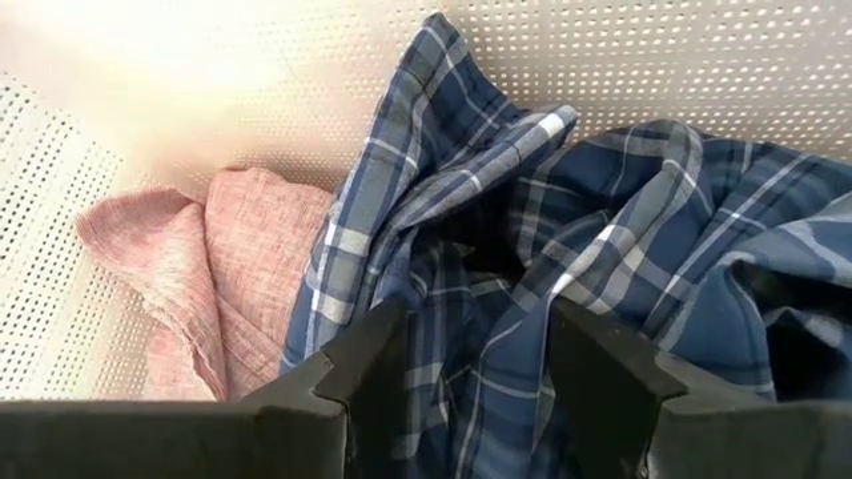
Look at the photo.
Sliding the camera sideways to get the pink garment seen at (211, 260) out of the shot quickest, which way should it move, right or left? Answer in JSON. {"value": "right"}
Of the two sideways gaps around the plaid shirt seen at (667, 224), is the gap to the left border the smaller one? Answer in JSON. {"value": "no"}
